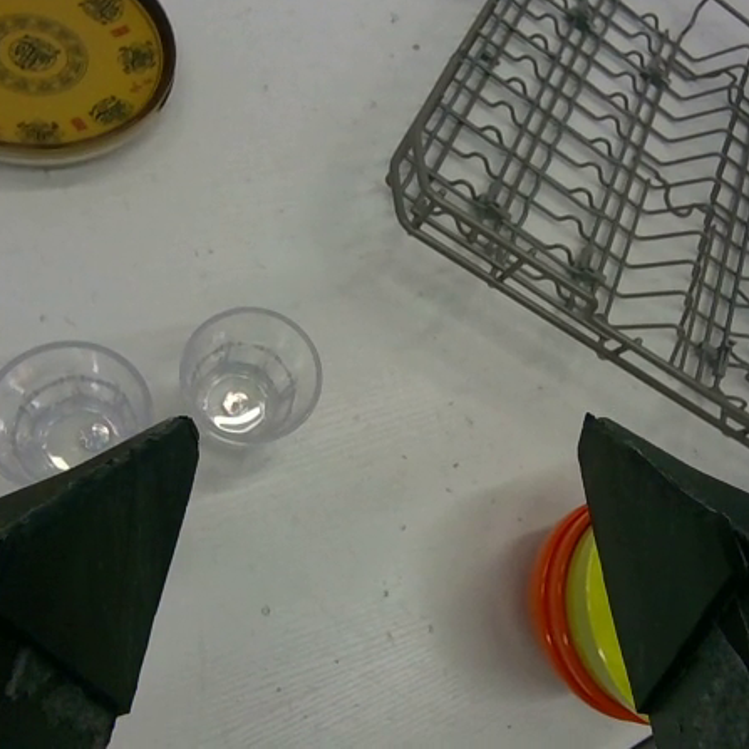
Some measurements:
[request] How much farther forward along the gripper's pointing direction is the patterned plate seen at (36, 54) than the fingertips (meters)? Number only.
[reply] 0.287
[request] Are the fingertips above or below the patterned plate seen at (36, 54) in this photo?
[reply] below
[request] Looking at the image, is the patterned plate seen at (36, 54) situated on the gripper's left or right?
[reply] left
